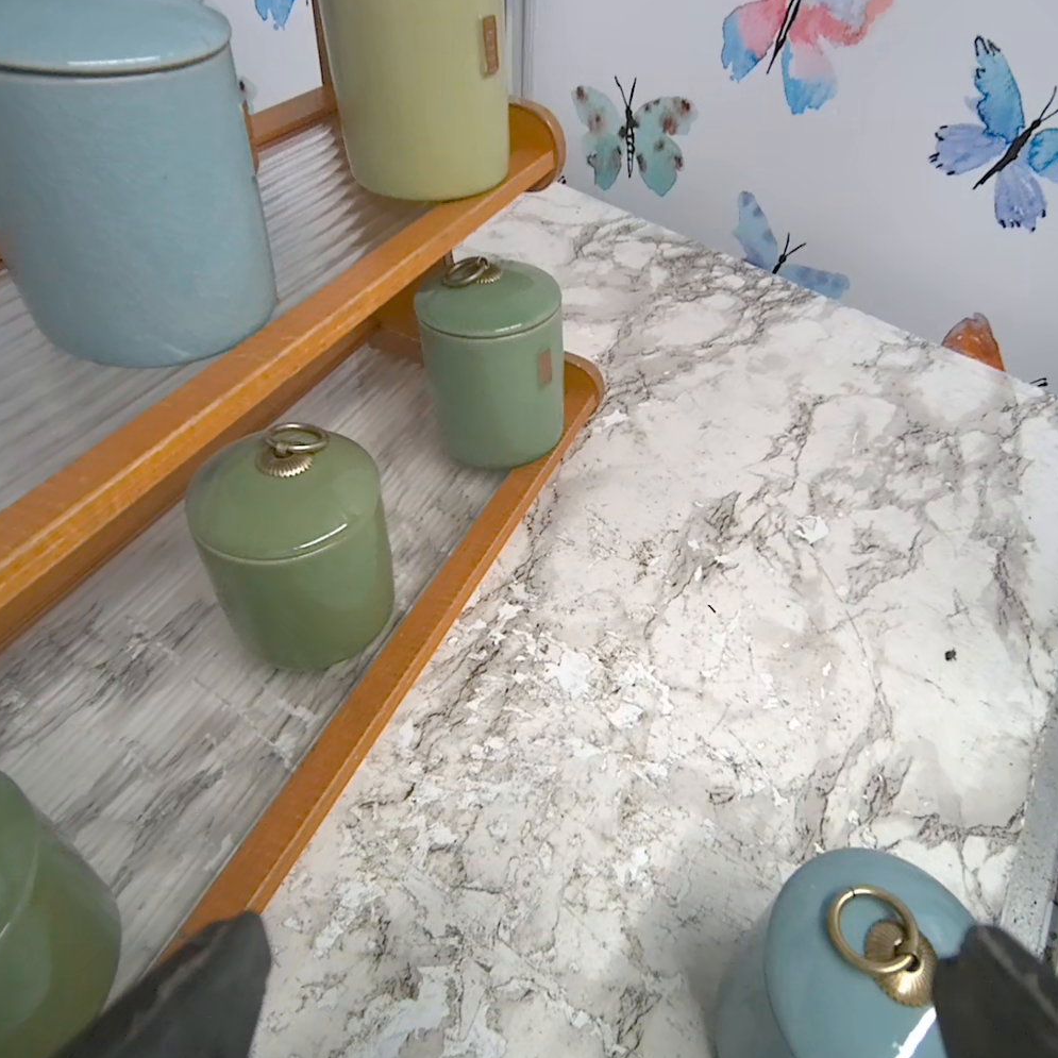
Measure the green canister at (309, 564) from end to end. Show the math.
Real size ≈ 9.7 cm
Opposite edges: (258, 435), (347, 658)
Apparent size = √((347 − 258)² + (658 − 435)²) = 240 px
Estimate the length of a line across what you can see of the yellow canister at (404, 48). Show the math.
Real size ≈ 7.3 cm
Opposite edges: (326, 52), (503, 43)
Apparent size = √((503 − 326)² + (52 − 43)²) = 177 px
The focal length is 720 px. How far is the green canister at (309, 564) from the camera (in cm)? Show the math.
Depth = focal length × real size / apparent size = 720 × 9.7 / 240 = 29.1 cm
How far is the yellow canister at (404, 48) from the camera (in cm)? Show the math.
Depth = focal length × real size / apparent size = 720 × 7.3 / 177 = 29.7 cm
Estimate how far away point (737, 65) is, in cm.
69.2
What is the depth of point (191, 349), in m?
0.231
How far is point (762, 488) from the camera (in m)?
0.477
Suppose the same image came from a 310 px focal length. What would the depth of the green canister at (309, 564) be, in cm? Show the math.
Depth = focal length × real size / apparent size = 310 × 9.7 / 240 = 12.5 cm
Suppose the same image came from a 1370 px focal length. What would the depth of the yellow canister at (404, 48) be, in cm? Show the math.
Depth = focal length × real size / apparent size = 1370 × 7.3 / 177 = 56.5 cm
